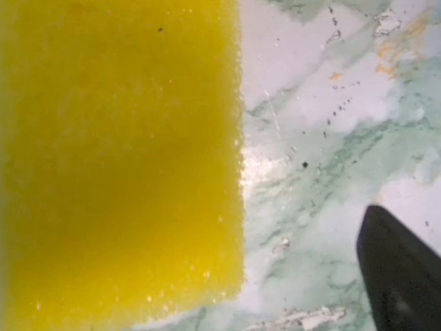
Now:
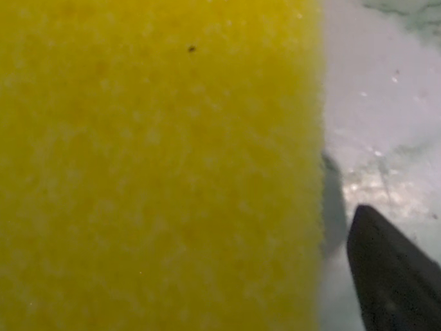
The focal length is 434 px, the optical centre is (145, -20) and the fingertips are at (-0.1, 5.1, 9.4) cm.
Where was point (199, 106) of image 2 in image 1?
[167, 66]
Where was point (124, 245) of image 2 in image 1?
[120, 167]
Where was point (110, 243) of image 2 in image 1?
[111, 166]
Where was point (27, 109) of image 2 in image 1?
[51, 80]
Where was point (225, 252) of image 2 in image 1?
[186, 162]
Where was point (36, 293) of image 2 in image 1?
[60, 212]
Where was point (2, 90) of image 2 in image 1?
[32, 67]
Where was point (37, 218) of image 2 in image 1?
[60, 157]
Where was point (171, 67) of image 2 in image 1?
[147, 42]
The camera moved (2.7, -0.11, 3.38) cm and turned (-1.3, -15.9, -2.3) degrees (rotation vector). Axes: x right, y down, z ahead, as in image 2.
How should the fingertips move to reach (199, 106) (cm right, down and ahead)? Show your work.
Match in image 1: (167, 66)
Lens distortion: small
Without the rotation = (167, 66) rotated by (1.3, 15.9, 2.3) degrees = (289, 63)
Parallax in x = 289 − 199 = 90 px
Pixels from centre = 289 − 145 = 144 px
Depth = (focal length × move right − pixels from centre × move ahead) ÷ parallax = (434 × 2.7 − 144 × 3.38) ÷ 90 = (1171.8 − 486.72) ÷ 90 = 685.08 ÷ 90 = 7.6 cm
Right of the camera = (x − centre x) × depth ÷ focal length = (199 − 145) × 7.6 ÷ 434 = 0.9 cm
Down from the camera = (y − centre y) × depth ÷ focal length = (106 − (-20)) × 7.6 ÷ 434 = 2.2 cm
Offset = (right, down, depth) − fingertips = (0.9, 2.2, 7.6) − (-0.1, 5.1, 9.4) = (1.0, -2.9, -1.8) cm
Between the fingers? no
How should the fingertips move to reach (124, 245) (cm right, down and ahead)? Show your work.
Match in image 1: (120, 167)
Lens distortion: small
Without the rotation = (120, 167) rotated by (1.3, 15.9, 2.3) degrees = (234, 160)
Parallax in x = 234 − 124 = 110 px
Pixels from centre = 234 − 145 = 89 px
Depth = (focal length × move right − pixels from centre × move ahead) ÷ parallax = (434 × 2.7 − 89 × 3.38) ÷ 110 = (1171.8 − 300.82) ÷ 110 = 870.98 ÷ 110 = 7.9 cm
Right of the camera ≈ -0.4 cm
Down from the camera ≈ 4.5 cm
Offset = (right, down, depth) − fingertips = (-0.4, 4.5, 7.9) − (-0.1, 5.1, 9.4) = (-0.3, -0.6, -1.5) cm
Between the fingers? maybe
